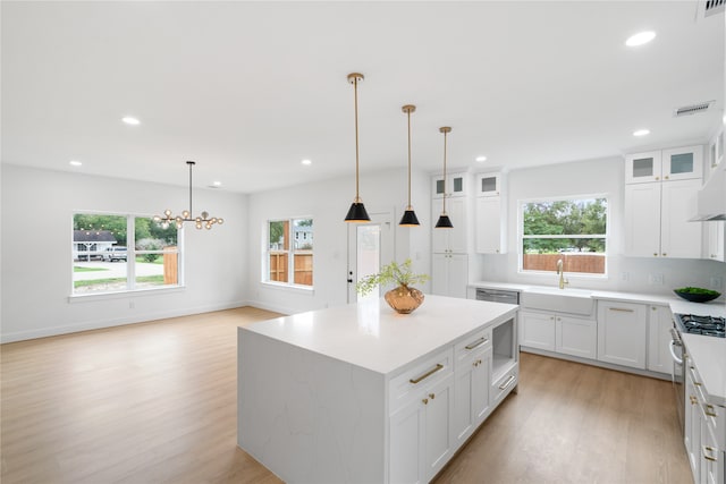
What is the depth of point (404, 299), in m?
2.828
